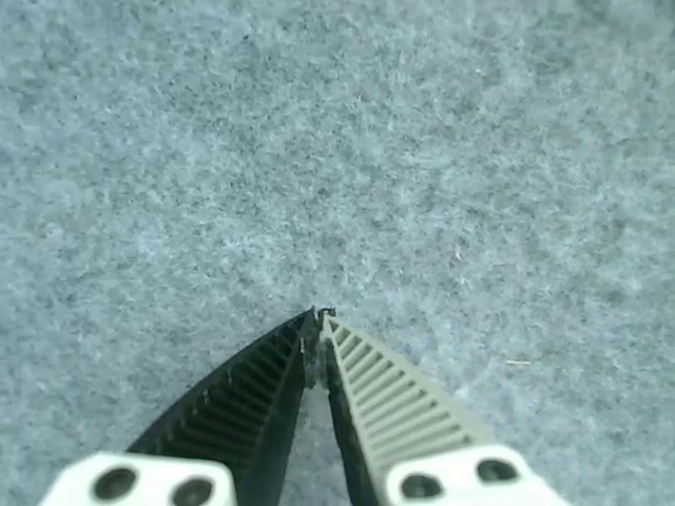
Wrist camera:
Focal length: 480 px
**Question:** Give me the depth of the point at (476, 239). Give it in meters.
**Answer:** Looks like 0.121 m.

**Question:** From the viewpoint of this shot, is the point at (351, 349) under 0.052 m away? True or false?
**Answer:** False.

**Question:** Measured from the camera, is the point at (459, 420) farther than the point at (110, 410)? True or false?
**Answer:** False.

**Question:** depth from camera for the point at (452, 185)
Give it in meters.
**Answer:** I'd estimate 0.120 m.

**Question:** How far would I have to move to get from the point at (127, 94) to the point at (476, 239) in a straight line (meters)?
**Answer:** Estimated: 0.097 m.

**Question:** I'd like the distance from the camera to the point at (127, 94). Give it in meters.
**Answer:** It's about 0.124 m away.

